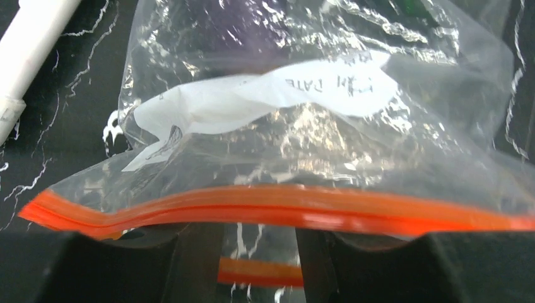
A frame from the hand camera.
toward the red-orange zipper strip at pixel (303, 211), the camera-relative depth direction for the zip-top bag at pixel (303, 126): closer
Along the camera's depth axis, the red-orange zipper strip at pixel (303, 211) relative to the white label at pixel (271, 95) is closer.
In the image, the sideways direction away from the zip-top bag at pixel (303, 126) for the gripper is left.
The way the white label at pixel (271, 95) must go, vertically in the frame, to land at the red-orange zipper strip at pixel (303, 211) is down.
